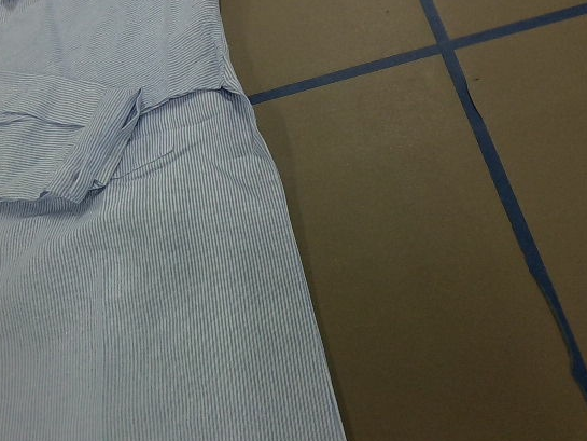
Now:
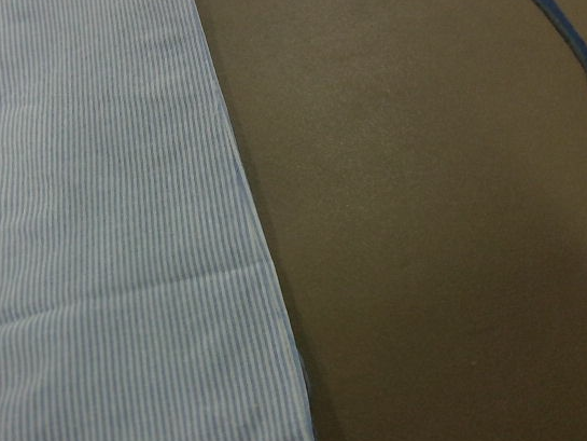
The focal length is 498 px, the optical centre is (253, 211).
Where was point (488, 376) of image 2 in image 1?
out of view
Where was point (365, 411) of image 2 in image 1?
out of view
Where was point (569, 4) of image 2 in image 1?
[564, 292]
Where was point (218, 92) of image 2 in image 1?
[317, 333]
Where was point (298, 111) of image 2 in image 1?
[372, 356]
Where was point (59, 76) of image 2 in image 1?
[204, 302]
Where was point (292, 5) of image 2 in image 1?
[368, 262]
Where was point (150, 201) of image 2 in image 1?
[274, 416]
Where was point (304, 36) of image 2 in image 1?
[376, 291]
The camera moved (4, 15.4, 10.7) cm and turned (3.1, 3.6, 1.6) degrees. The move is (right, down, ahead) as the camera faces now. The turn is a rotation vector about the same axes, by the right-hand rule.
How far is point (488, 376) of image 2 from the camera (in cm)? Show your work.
Match in image 1: out of view, so can't triangulate
Depth by eye ~ 16.0 cm
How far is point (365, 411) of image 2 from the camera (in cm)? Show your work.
Match in image 1: out of view, so can't triangulate
Depth by eye ~ 16.1 cm
